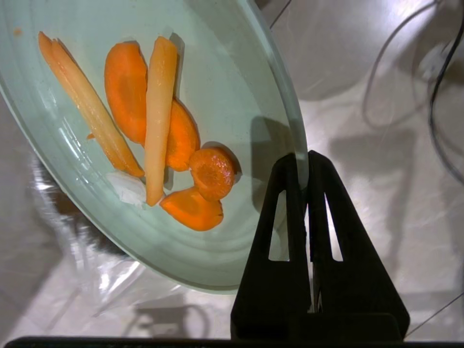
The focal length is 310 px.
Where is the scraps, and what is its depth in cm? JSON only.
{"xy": [160, 140], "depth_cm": 15.1}
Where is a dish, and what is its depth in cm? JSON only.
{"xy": [218, 78], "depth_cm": 13.6}
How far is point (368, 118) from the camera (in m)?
0.571
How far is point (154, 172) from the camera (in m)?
0.163
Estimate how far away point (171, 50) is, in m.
0.137
